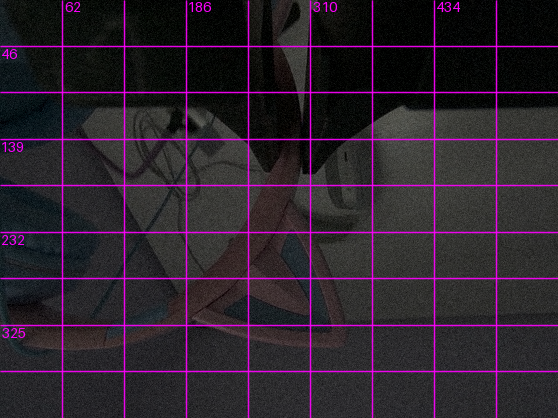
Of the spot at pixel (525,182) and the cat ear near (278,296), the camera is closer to the cat ear near (278,296).
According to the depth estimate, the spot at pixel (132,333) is 11 centimeters from the camera.
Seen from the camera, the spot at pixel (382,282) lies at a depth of 62 centimeters.
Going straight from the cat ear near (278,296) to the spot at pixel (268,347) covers 68 centimeters.
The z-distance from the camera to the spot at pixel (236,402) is 63 centimeters.
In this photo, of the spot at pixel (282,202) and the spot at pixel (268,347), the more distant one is the spot at pixel (268,347).
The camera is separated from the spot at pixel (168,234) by 80 centimeters.
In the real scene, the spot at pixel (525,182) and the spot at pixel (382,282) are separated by 28 centimeters, point to point.
